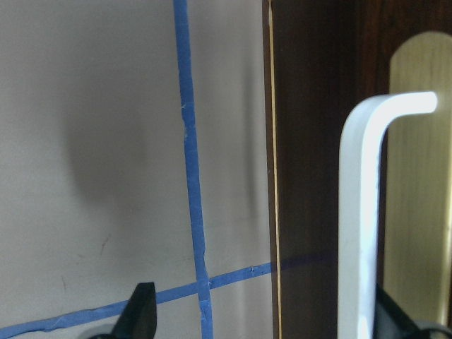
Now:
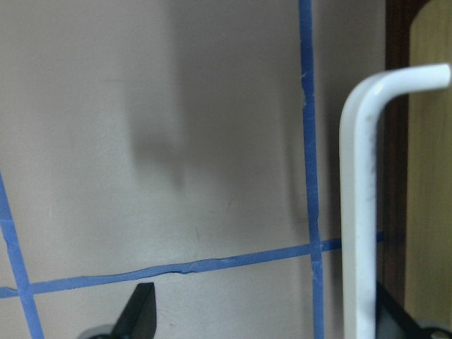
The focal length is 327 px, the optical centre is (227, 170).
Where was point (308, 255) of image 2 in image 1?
[196, 294]
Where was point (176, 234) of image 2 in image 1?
[37, 286]
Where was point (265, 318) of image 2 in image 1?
out of view
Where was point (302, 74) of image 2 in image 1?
[182, 105]
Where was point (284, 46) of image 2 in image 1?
[162, 75]
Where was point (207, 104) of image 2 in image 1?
[73, 135]
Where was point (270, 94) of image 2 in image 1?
[148, 124]
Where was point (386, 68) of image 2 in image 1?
[266, 102]
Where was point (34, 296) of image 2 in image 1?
out of view
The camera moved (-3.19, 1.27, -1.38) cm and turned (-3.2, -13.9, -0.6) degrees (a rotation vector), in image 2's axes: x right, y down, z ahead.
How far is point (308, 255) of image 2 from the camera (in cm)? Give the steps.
In image 1: (196, 294)
Lens distortion: small
Corrected for the turn = (196, 294) rotated by (3.2, 13.9, 0.6) degrees = (274, 274)
Disparity in x = 274 - 308 = -34 px
Pixels from centre = 274 - 227 = 47 px
Depth = (focal length × move right - pixels from centre × move ahead) / disparity = (327 × (-3.19) - 47 × (-1.38)) / (-34) = (-1043.13 - (-64.86)) / (-34) = -978.27 / (-34) = 28.8 cm
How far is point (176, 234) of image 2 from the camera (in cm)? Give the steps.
In image 1: (37, 286)
Lens distortion: small
Corrected for the turn = (37, 286) rotated by (3.2, 13.9, 0.6) degrees = (133, 254)
Disparity in x = 133 - 176 = -43 px
Pixels from centre = 133 - 227 = -94 px
Depth = (focal length × move right - pixels from centre × move ahead) / disparity = (327 × (-3.19) - (-94) × (-1.38)) / (-43) = (-1043.13 - 129.72) / (-43) = -1172.85 / (-43) = 27.3 cm
